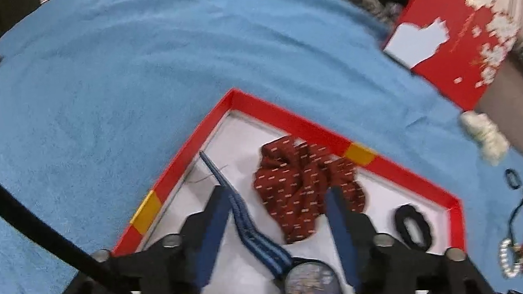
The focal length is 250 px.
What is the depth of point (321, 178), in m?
0.155
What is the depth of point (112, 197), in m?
0.139
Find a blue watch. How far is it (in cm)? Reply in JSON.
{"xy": [309, 284], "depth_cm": 13.2}
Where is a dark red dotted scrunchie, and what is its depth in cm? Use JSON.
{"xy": [295, 175], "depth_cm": 15.7}
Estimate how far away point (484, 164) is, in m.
0.321
